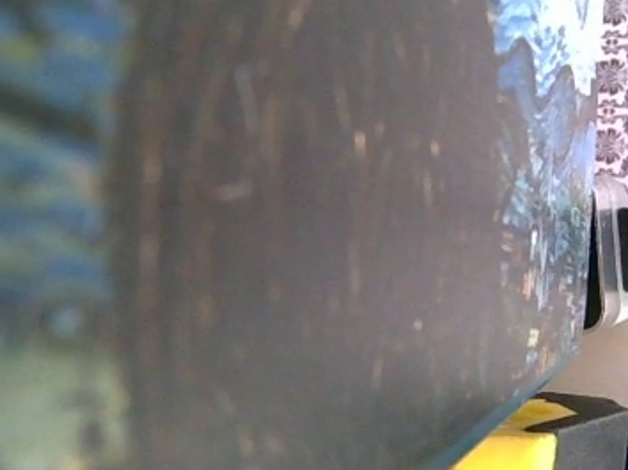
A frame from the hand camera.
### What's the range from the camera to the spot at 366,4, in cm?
6.2 cm

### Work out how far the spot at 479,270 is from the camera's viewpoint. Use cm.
9.0 cm

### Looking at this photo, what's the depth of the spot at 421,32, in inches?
2.8 in

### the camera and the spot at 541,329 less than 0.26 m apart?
yep

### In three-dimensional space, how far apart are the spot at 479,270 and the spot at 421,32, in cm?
3.3 cm

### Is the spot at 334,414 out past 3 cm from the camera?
yep

